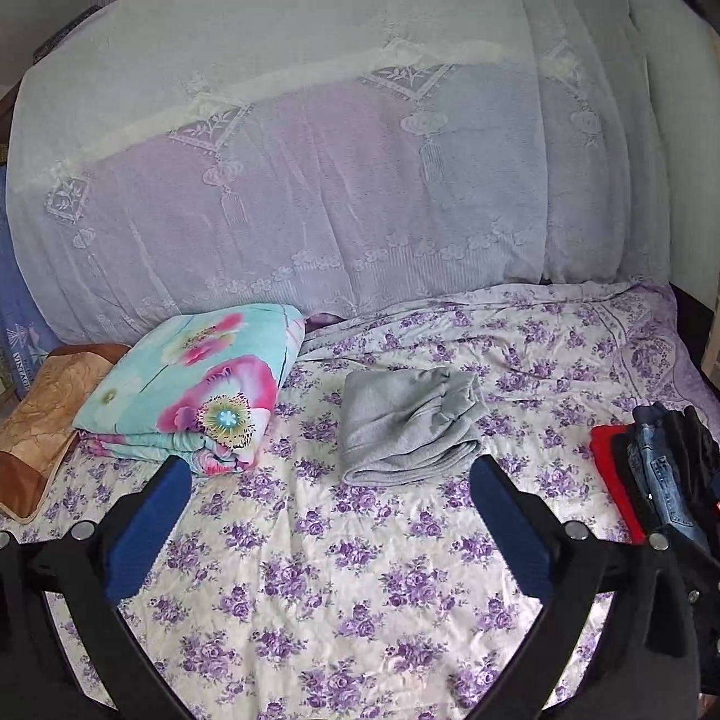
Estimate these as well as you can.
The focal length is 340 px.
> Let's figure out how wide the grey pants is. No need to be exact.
214 mm
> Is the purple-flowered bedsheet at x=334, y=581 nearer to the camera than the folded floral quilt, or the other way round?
the purple-flowered bedsheet
